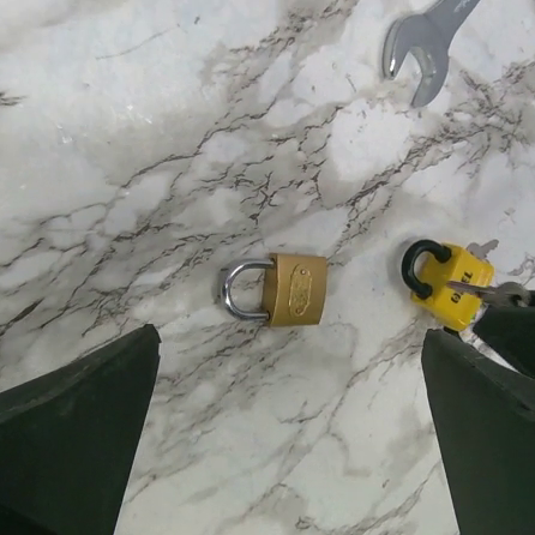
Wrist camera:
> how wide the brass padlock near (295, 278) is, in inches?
1.4 inches.
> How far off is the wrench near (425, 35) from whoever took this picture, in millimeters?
270 millimeters.
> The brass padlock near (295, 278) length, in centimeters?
5.5 centimeters.
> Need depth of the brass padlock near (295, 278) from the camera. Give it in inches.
9.3 inches.
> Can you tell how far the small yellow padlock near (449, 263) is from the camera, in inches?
11.6 inches.
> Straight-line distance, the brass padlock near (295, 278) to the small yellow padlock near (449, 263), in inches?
4.4 inches.
